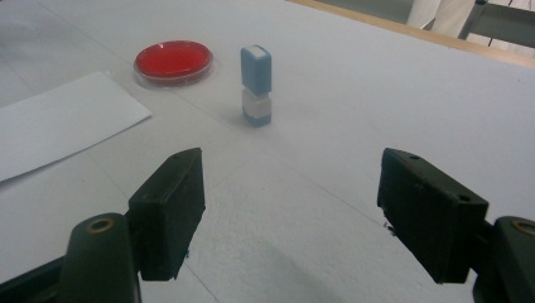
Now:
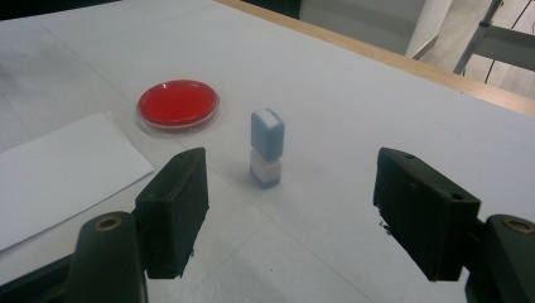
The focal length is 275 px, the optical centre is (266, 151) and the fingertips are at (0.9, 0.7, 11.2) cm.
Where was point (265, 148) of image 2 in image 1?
[254, 80]
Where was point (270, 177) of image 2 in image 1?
[261, 114]
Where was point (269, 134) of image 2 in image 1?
[257, 65]
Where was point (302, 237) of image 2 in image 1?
[292, 163]
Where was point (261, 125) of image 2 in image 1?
[249, 57]
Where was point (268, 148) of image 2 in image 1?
[257, 78]
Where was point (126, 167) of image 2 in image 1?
[125, 114]
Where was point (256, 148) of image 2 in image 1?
[247, 85]
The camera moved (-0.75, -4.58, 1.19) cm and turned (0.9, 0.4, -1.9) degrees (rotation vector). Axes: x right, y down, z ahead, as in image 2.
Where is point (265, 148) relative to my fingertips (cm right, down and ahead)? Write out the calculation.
Match in image 1: (254, 80)
Lens distortion: small
Without the rotation = (254, 80) rotated by (-0.9, -0.4, 1.9) degrees = (254, 84)
Disparity in y = 84 - 148 = -64 px
Pixels from centre = 84 - 151 = -67 px
Depth = (focal length * move down - pixels from centre * move ahead) / disparity = (275 * (-4.58) - (-67) * 1.19) / (-64) = (-1259.5 - (-79.73)) / (-64) = -1179.77 / (-64) = 18.4 cm
Right of the camera = (x - centre x) * depth / focal length = (265 - 266) * 18.4 / 275 = -0.1 cm
Down from the camera = (y - centre y) * depth / focal length = (148 - 151) * 18.4 / 275 = -0.2 cm
Offset = (right, down, depth) - fingertips = (-0.1, -0.2, 18.4) - (0.9, 0.7, 11.2) = (-1.0, -0.9, 7.2) cm
Between the fingers? no
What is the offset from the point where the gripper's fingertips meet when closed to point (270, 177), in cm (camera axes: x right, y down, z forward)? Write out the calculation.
Match in image 1: (261, 114)
Lens distortion: small
Without the rotation = (261, 114) rotated by (-0.9, -0.4, 1.9) degrees = (260, 118)
Disparity in y = 118 - 177 = -59 px
Pixels from centre = 118 - 151 = -33 px
Depth = (focal length * move down - pixels from centre * move ahead) / disparity = (275 * (-4.58) - (-33) * 1.19) / (-59) = (-1259.5 - (-39.27)) / (-59) = -1220.23 / (-59) = 20.7 cm
Right of the camera = (x - centre x) * depth / focal length = (270 - 266) * 20.7 / 275 = 0.3 cm
Down from the camera = (y - centre y) * depth / focal length = (177 - 151) * 20.7 / 275 = 2.0 cm
Offset = (right, down, depth) - fingertips = (0.3, 2.0, 20.7) - (0.9, 0.7, 11.2) = (-0.6, 1.3, 9.5) cm
Between the fingers? no
